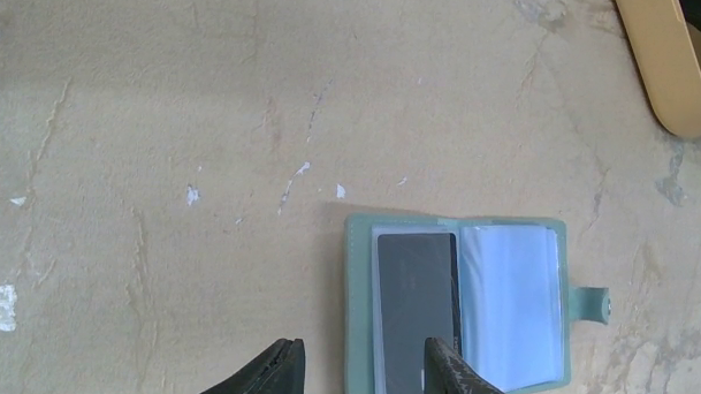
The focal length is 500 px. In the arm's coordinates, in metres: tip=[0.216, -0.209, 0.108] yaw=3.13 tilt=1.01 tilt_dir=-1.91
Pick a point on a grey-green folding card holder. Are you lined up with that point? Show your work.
Grey-green folding card holder: pixel (440, 270)
Going straight down, the gripper lands at: (278, 336)
Gap right in the picture ≈ 0.082 m
Gap up in the picture ≈ 0.034 m
Picture right, in the arm's axes = (cos(yaw), sin(yaw)) = (cos(3.13), sin(3.13)) = (-1.000, 0.012)
Picture up, in the arm's axes = (-sin(yaw), cos(yaw)) = (-0.012, -1.000)
Move = gap right · picture right + gap up · picture up = 0.082 · (-1.000, 0.012) + 0.034 · (-0.012, -1.000) = (-0.082, -0.033) m
Target = tip + move = (0.216, -0.209) + (-0.082, -0.033) = (0.134, -0.242) m
Distance to move = √((-0.082)² + (-0.033)²) = 0.088 m
Lined up (within 0.02 m)? 0.088 ≥ 0.02, so no
